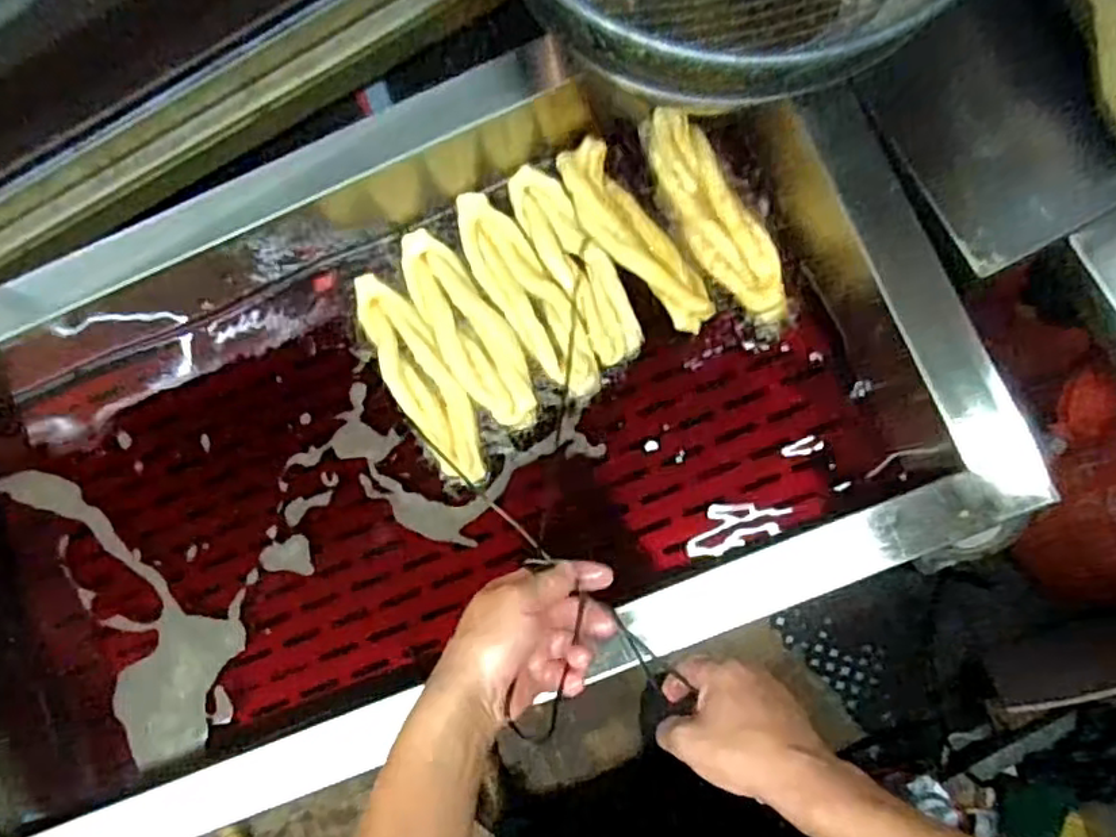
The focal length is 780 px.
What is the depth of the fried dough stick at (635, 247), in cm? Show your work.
Opposite edges: (569, 151), (699, 332)
True size: about 20.9 cm
Apparent size = sqrt((699 - 569)^2 + (332 - 151)^2) = 223 px
Distance = focal length * true size / apparent size = 780 * 20.9 / 223 = 73.1 cm
